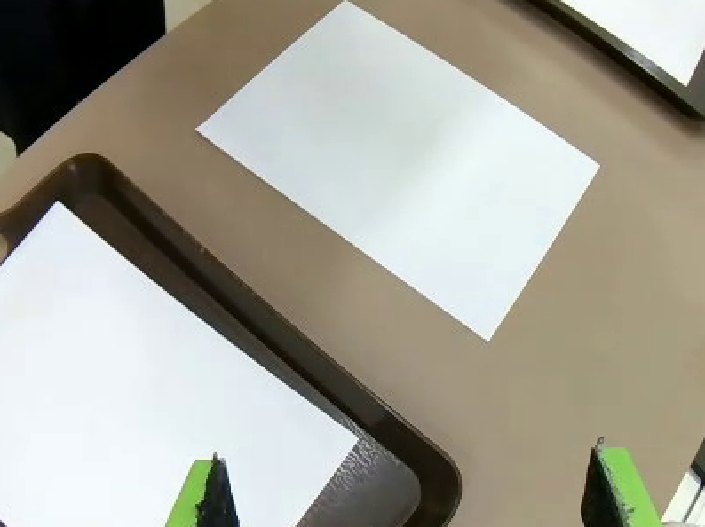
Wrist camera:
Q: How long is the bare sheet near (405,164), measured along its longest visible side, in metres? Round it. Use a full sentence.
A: At full length, the bare sheet near (405,164) measures close to 0.30 metres.
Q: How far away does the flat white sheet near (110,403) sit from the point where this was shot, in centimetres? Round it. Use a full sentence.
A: The flat white sheet near (110,403) has a depth from the camera of 42 centimetres.
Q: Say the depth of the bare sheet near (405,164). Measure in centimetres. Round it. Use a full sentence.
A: In camera coordinates, the bare sheet near (405,164) has a depth of 54 centimetres.
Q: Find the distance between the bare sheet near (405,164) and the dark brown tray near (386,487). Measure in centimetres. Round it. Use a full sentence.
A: The direct distance between the bare sheet near (405,164) and the dark brown tray near (386,487) works out to 26 centimetres.
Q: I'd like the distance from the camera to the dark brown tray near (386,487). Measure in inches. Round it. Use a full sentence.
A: The depth of the dark brown tray near (386,487) is 17 inches.
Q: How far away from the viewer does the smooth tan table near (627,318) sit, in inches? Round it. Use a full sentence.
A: The smooth tan table near (627,318) has a depth from the camera of 20 inches.
